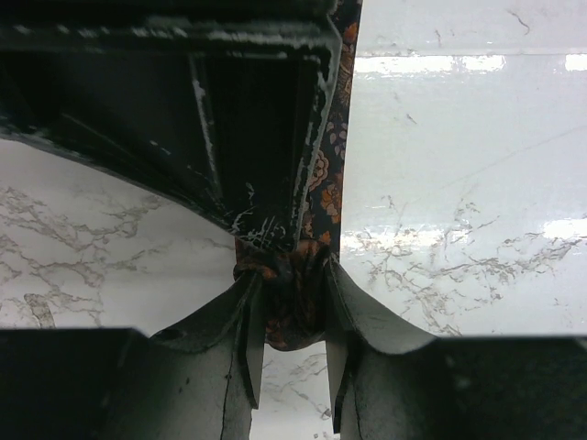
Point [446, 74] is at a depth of 16 cm.
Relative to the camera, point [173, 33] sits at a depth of 5 cm.
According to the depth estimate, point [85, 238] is 16 cm from the camera.
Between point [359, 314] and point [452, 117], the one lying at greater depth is point [452, 117].
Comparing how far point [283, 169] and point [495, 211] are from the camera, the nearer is point [283, 169].
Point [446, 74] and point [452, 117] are 2 cm apart.
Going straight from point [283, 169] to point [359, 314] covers 4 cm.
